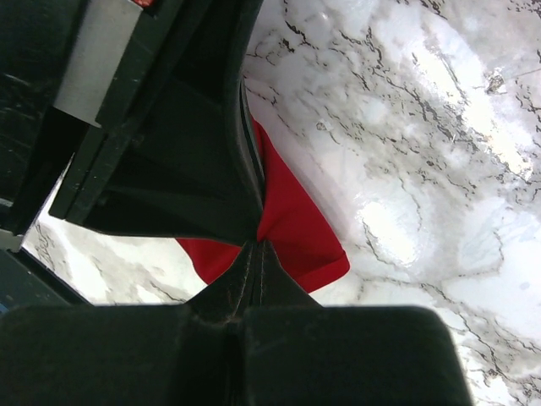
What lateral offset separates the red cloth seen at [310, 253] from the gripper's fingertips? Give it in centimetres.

2.3 right

